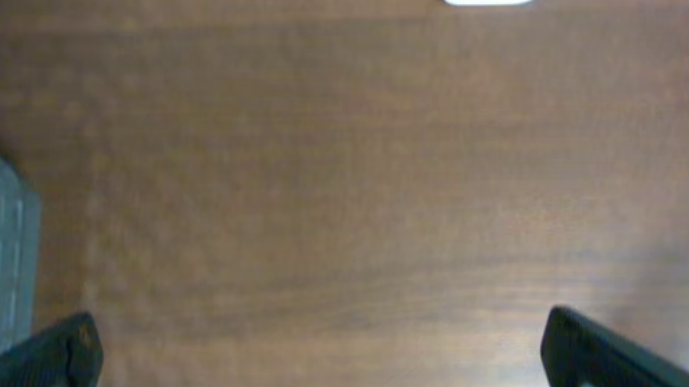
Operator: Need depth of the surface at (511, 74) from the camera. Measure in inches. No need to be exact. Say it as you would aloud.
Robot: sixteen inches
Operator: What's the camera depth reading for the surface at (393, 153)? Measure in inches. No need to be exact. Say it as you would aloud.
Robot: sixteen inches
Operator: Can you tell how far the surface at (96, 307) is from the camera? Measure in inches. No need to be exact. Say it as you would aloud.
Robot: fifteen inches
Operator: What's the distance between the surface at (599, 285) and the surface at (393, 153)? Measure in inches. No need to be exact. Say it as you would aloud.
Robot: eight inches
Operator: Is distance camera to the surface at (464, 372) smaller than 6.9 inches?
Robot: no
